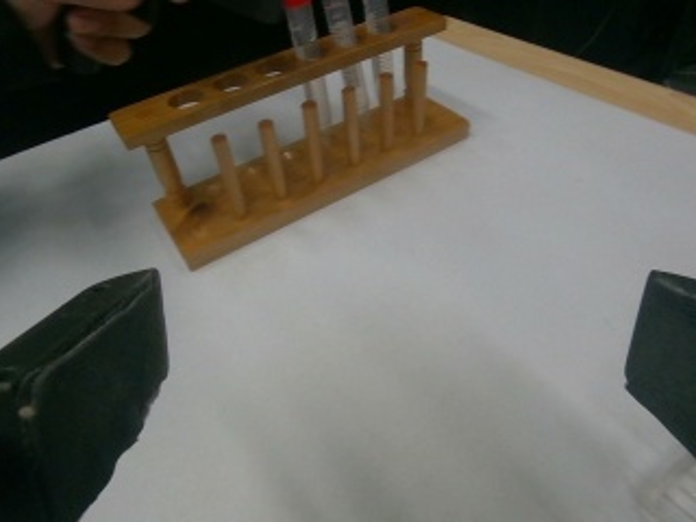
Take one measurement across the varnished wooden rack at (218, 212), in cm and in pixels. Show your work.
Real size ~ 20.5 cm
Edges: (164, 186), (422, 61)
Apparent size = sqrt((422 - 164)**2 + (186 - 61)**2) = 287 px
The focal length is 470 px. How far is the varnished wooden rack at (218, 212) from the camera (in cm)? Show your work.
Depth = focal length * real size / apparent size = 470 * 20.5 / 287 = 33.6 cm
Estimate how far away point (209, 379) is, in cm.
24.7
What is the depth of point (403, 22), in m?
0.339
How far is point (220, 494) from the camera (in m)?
0.206
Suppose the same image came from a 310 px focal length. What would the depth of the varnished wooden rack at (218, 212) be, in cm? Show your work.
Depth = focal length * real size / apparent size = 310 * 20.5 / 287 = 22.1 cm
